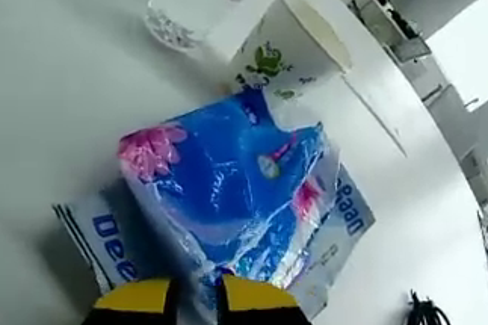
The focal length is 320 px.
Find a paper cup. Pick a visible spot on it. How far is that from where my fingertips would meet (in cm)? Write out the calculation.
Where the fingertips would meet: at (191, 260), depth: about 12.4 cm
Paper cup: at (293, 50), depth: about 19.0 cm
Forward = object depth - fingertip depth = 19.0 - 12.4 = 6.6 cm
Right of the fingertips: about 6.4 cm
Down from the fingertips: about -10.6 cm
Total distance = sqrt(forward^2 + right^2 + down^2) = sqrt(6.6^2 + 6.4^2 + (-10.6)^2) = 14.0 cm
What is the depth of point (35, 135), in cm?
13.8
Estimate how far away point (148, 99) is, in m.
0.191
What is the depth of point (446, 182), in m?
0.647
